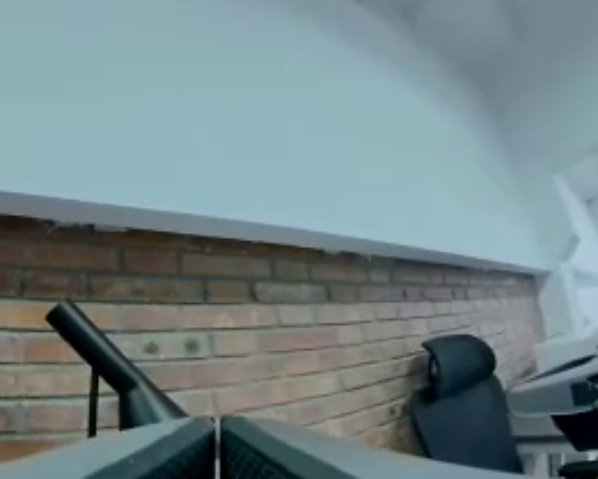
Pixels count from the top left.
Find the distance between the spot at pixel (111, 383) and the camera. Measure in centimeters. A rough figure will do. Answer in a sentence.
In this image, the depth of the spot at pixel (111, 383) is roughly 39 centimeters.
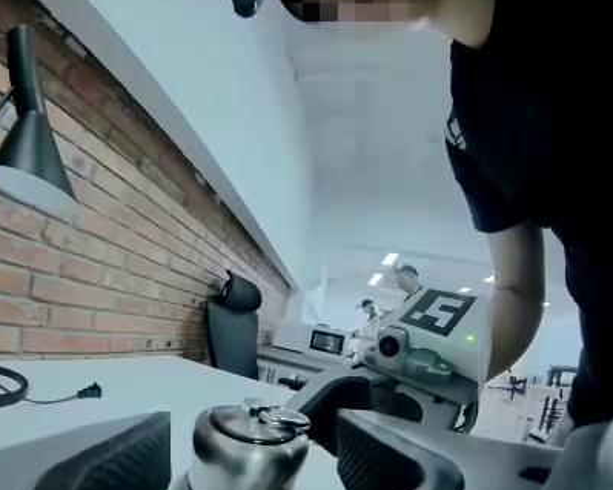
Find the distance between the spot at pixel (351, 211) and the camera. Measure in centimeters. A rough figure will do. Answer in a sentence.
In this image, the depth of the spot at pixel (351, 211) is roughly 328 centimeters.
